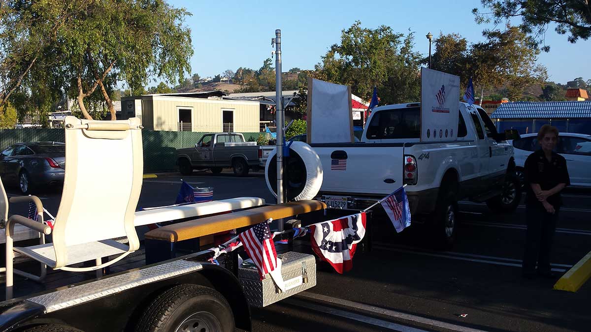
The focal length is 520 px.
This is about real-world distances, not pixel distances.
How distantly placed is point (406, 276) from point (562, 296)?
5.61 feet

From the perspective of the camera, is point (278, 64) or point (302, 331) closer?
point (302, 331)

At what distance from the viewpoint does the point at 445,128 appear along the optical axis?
8352 mm

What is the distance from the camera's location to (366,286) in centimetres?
599

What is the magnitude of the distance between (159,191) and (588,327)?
1337 cm

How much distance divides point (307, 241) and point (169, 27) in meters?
19.3

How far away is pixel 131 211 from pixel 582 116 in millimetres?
29515

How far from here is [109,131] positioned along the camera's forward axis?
3.27 metres

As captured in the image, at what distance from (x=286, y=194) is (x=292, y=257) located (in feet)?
6.17

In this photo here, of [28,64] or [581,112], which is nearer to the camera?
[28,64]

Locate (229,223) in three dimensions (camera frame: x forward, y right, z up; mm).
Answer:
(4422, -560, -491)

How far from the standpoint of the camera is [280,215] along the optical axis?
199 inches

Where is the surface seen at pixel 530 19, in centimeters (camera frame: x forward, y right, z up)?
(1841, 832, 521)

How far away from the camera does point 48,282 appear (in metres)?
3.87

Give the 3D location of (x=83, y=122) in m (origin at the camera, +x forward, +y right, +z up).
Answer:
(3.11, -1.27, 0.26)

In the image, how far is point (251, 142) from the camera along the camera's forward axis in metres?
22.0

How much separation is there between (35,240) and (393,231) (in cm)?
582

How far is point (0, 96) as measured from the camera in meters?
20.7

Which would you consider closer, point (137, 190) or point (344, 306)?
point (137, 190)

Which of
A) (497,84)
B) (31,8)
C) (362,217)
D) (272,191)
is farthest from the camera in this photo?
(497,84)

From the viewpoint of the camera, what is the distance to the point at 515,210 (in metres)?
11.1

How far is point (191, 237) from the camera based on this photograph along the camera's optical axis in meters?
4.08

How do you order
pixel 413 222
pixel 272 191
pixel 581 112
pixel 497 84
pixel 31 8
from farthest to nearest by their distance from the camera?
pixel 497 84 → pixel 581 112 → pixel 31 8 → pixel 413 222 → pixel 272 191
